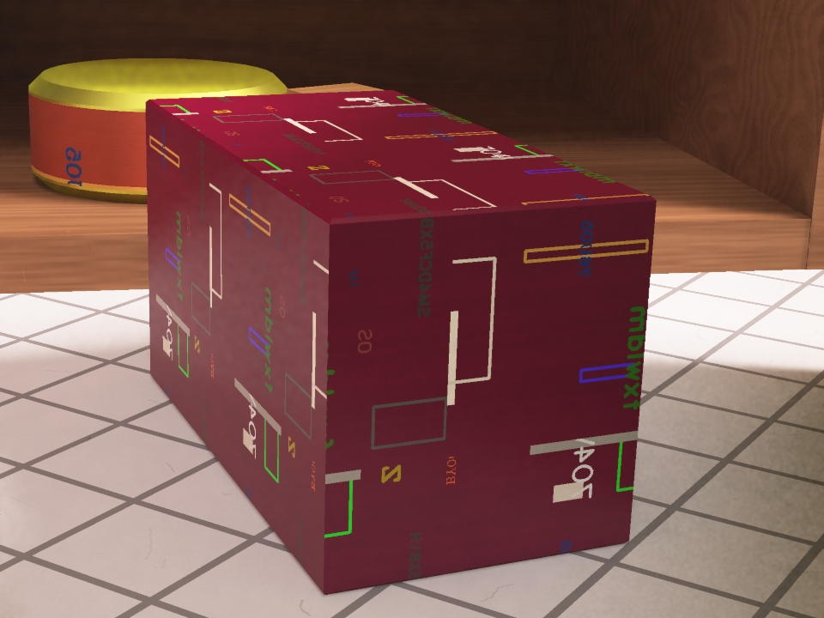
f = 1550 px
Prompt: Between the point at (x=136, y=162) and the box at (x=398, y=329), which is nearer the lens?
Response: The box at (x=398, y=329)

Prompt: Between the point at (x=199, y=342) and the point at (x=278, y=19), which is nearer the lens?
Response: The point at (x=199, y=342)

Prompt: Between the point at (x=9, y=146) and the point at (x=46, y=227), which is nearer the lens?
Response: The point at (x=46, y=227)

Prompt: Between the point at (x=659, y=324) and the point at (x=343, y=164), which is nearer the lens?
Response: The point at (x=343, y=164)

Prompt: how far between the point at (x=343, y=164) and the box at (x=398, y=329)
Measure in centimetres.
Response: About 4.6 cm

Prompt: Now find how far the point at (x=46, y=227) is from the point at (x=278, y=19). Measure in centimetres.
Response: About 28.9 cm

